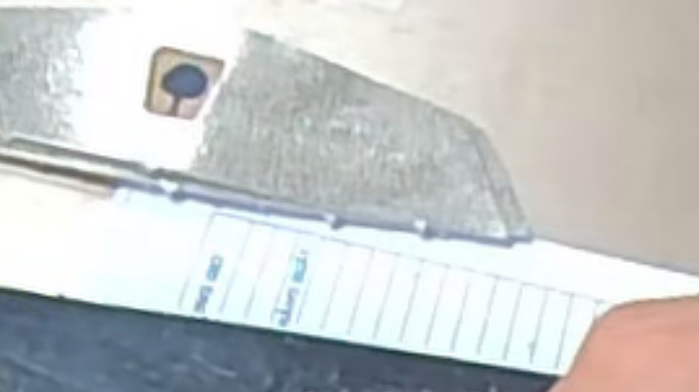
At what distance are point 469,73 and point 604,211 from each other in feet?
0.17

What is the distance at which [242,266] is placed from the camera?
38.7 centimetres

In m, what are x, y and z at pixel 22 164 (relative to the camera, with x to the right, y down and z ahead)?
(-0.080, -0.008, 0.393)

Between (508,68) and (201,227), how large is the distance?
0.09 meters

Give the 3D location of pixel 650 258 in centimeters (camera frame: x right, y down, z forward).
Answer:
(7.2, 1.5, 39.0)

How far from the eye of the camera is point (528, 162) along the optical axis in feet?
1.33

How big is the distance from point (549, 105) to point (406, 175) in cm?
4.7

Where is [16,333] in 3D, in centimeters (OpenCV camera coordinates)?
(-7.1, 2.9, 34.3)

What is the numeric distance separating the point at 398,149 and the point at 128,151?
0.07 m

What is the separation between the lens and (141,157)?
1.291 feet

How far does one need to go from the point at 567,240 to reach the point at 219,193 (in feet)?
0.28

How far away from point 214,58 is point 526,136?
0.08m

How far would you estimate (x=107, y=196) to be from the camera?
1.287 feet

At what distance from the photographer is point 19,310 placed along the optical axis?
13.66 inches

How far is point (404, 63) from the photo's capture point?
1.374 ft

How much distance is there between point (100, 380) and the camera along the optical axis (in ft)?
1.11

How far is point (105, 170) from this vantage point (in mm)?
393

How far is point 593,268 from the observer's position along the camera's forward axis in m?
0.39
